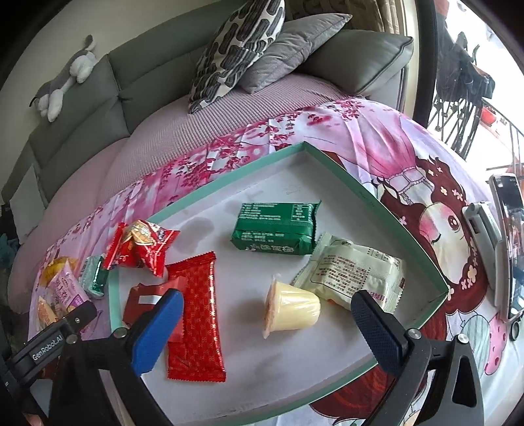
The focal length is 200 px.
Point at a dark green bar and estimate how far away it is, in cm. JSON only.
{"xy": [275, 229], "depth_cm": 17.1}
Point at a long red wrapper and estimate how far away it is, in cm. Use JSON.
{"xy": [196, 315], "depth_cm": 15.8}
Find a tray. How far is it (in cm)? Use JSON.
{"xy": [377, 203], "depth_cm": 16.4}
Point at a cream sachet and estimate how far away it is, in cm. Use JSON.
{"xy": [354, 272], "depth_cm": 14.2}
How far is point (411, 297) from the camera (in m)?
0.131
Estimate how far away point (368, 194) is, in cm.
17.1
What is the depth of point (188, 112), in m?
0.437
